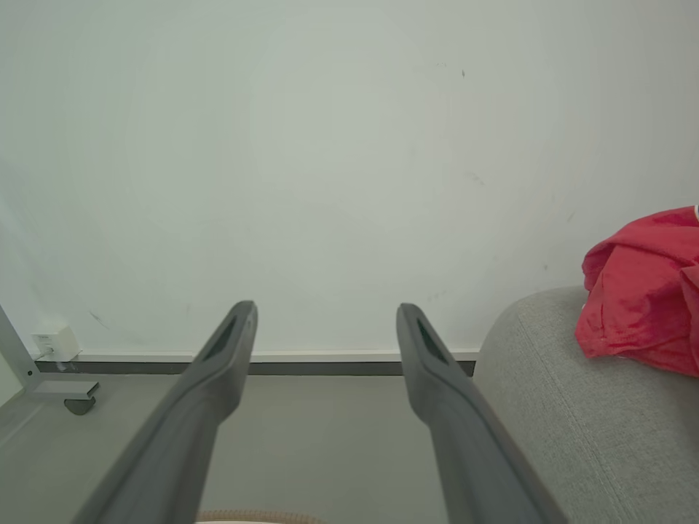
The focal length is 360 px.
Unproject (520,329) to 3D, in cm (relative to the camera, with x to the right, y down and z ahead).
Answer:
(19.3, 7.7, 40.8)

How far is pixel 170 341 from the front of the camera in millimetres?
850

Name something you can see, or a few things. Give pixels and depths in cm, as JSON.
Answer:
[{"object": "clothing", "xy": [689, 306], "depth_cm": 24.6}]

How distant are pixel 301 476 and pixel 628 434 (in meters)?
0.51

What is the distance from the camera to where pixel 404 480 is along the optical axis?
57.1 centimetres

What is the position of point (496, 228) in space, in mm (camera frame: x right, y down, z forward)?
(259, -59, 650)

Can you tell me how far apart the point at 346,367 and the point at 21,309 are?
0.87 meters

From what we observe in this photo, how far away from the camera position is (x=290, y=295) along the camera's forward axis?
2.481ft

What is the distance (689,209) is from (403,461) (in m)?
0.53

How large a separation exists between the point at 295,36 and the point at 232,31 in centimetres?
10.3

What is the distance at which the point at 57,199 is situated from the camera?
733 mm

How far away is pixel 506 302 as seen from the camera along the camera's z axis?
705mm

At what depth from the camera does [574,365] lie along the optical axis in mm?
323

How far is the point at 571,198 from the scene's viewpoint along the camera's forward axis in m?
0.61

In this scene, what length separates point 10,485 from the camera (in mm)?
612

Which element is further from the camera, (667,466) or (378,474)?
(378,474)

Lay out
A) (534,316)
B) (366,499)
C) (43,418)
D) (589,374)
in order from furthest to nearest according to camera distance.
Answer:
(43,418)
(366,499)
(534,316)
(589,374)

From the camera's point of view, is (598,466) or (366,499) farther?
(366,499)
